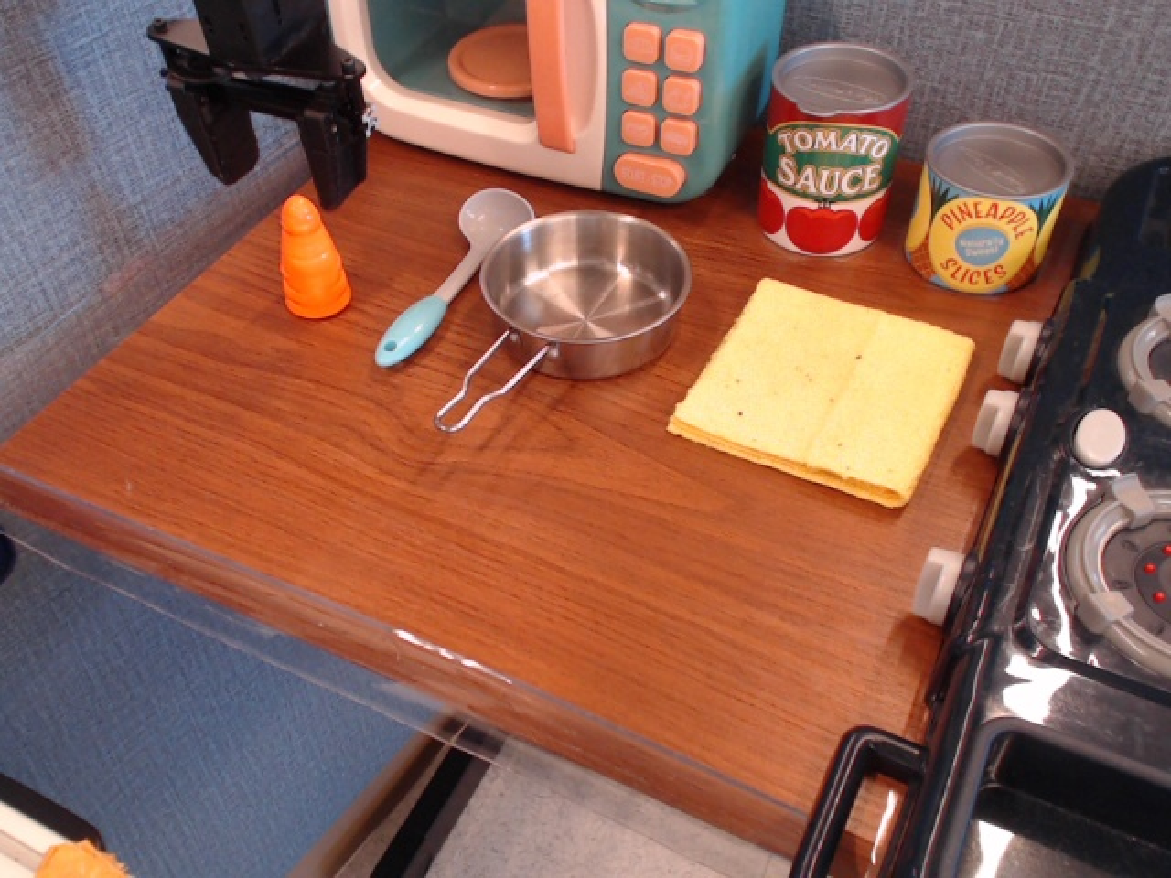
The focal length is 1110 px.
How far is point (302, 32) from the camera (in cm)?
45.4
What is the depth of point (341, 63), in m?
0.439
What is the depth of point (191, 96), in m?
0.464
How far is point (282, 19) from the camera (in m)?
0.441
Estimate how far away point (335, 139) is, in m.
0.452
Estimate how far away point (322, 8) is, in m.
0.462
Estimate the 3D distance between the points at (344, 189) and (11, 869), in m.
0.309
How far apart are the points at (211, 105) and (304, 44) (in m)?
0.056
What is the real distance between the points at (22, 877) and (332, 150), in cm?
29.6
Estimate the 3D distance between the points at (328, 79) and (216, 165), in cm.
8.6
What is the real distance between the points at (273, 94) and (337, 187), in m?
0.045
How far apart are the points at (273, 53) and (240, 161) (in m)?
0.075
